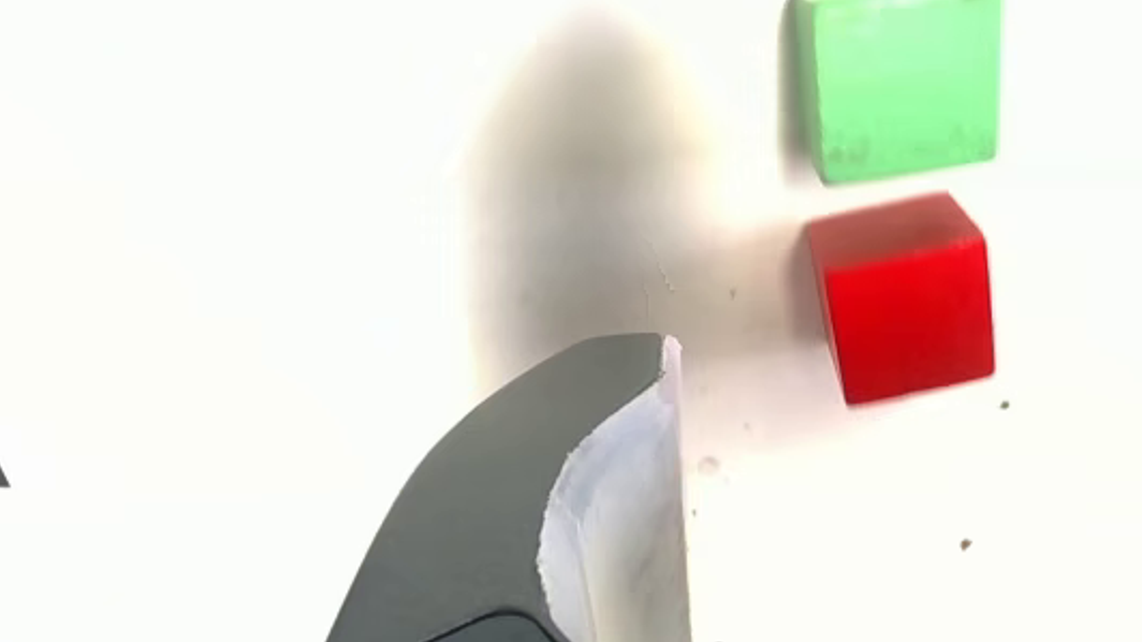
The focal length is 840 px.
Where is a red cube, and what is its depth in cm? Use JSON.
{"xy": [900, 265], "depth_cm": 20.5}
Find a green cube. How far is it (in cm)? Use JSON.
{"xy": [896, 56], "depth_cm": 18.0}
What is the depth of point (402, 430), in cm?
28.1
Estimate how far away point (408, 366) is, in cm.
26.8
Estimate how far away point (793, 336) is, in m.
0.260
